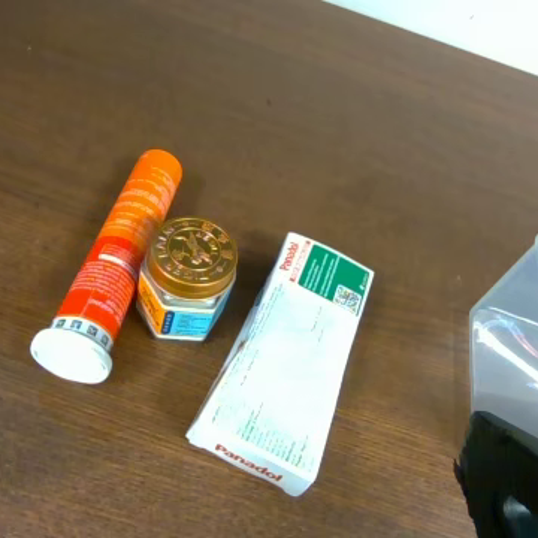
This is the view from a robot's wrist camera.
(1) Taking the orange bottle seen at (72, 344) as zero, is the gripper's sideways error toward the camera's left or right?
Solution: right
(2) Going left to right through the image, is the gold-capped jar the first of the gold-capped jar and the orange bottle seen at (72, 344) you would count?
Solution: no
